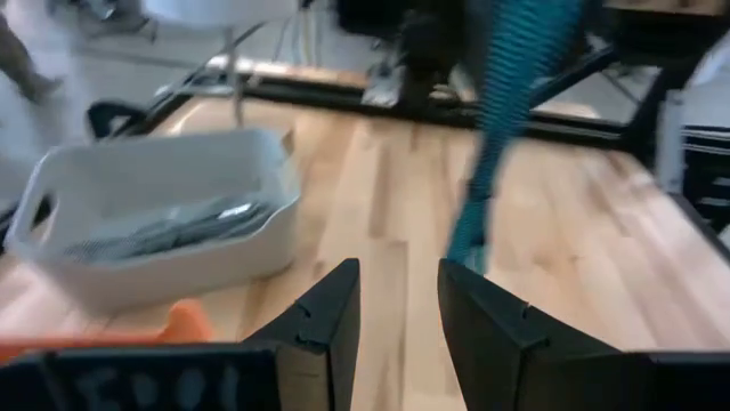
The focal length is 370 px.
> Is it the point at (558,201) or the point at (251,153) that's closer to the camera?
point at (251,153)
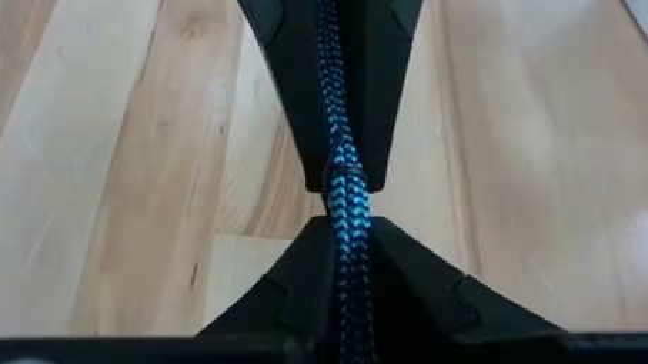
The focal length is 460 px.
> Is it the point at (548,154) or the point at (94,334) that's closer to the camera?
point at (94,334)
